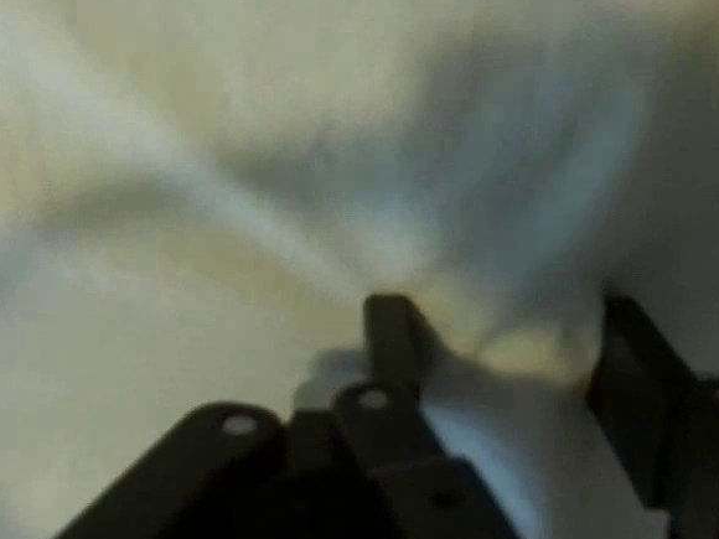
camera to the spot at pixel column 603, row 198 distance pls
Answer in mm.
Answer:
157
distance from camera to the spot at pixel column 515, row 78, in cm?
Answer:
15.4
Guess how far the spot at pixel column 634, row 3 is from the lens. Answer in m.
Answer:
0.148
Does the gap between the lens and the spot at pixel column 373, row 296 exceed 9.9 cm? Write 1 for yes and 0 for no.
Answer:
1
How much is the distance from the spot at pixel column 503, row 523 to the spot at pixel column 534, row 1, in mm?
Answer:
91
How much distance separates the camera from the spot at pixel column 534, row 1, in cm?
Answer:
15.0
